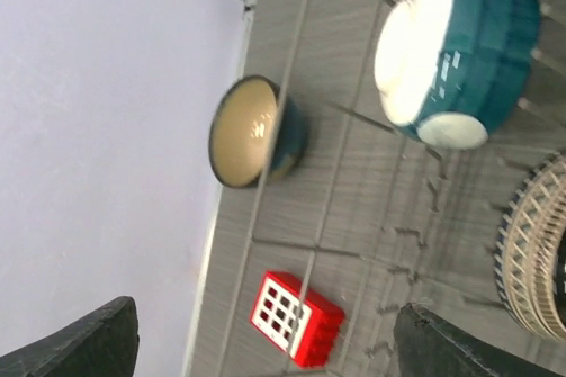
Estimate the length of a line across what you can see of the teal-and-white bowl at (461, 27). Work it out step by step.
Physical span ≈ 9.5 cm
Edges: (375, 63), (530, 63)
Apparent span = 530 − 375 = 155 px
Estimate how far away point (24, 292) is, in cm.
60.6
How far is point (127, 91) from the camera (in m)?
0.637
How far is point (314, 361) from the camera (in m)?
0.486
